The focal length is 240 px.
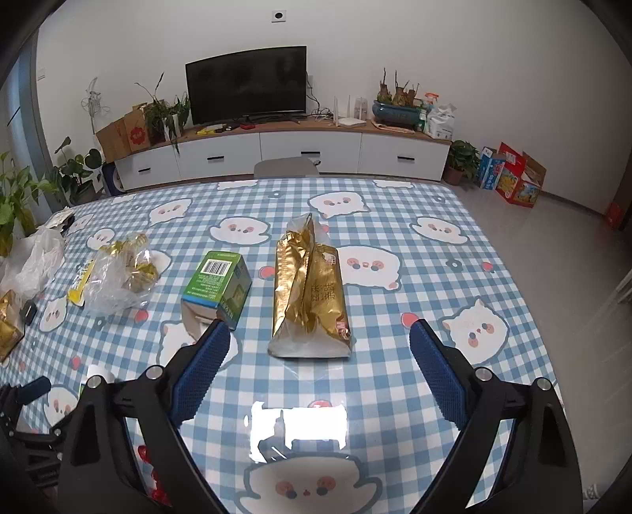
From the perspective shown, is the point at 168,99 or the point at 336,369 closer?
the point at 336,369

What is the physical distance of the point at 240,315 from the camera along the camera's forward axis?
0.27 meters

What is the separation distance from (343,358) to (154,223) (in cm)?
41.7

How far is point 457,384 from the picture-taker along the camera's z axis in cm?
6.3

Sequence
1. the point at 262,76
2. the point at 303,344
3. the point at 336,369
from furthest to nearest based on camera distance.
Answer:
the point at 262,76
the point at 336,369
the point at 303,344

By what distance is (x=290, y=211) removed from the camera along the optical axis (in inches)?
16.31

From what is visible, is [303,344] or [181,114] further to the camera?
[181,114]

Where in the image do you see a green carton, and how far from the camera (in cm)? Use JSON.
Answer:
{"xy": [217, 283], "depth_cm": 23.7}

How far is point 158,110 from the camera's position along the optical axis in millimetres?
1029

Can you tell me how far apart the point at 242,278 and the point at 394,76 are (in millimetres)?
1523

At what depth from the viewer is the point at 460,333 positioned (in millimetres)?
252

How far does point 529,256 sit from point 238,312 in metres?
1.57

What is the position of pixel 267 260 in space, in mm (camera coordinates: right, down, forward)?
(-76, 4, 330)

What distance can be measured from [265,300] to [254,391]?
0.365ft

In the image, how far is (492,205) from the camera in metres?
1.43

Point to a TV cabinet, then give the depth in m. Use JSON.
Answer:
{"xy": [277, 152], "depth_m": 1.287}

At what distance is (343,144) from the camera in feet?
4.16

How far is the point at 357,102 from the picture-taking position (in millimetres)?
1280

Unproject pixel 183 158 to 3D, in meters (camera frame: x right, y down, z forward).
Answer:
(-0.861, -0.612, 1.244)

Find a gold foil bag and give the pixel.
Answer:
(310, 295)
